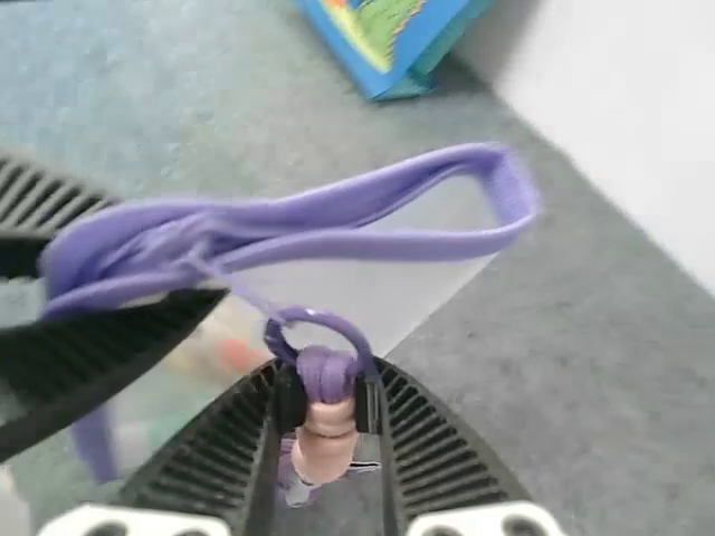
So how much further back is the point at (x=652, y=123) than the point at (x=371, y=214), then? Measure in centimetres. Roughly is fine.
32
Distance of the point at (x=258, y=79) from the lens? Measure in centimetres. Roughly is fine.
48
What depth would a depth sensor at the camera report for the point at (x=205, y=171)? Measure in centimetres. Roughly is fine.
40
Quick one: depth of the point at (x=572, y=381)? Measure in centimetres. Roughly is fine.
36
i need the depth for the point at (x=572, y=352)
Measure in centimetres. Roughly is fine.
37
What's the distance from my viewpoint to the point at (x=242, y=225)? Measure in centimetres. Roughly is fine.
11
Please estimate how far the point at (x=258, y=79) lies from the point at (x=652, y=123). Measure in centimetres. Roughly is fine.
36
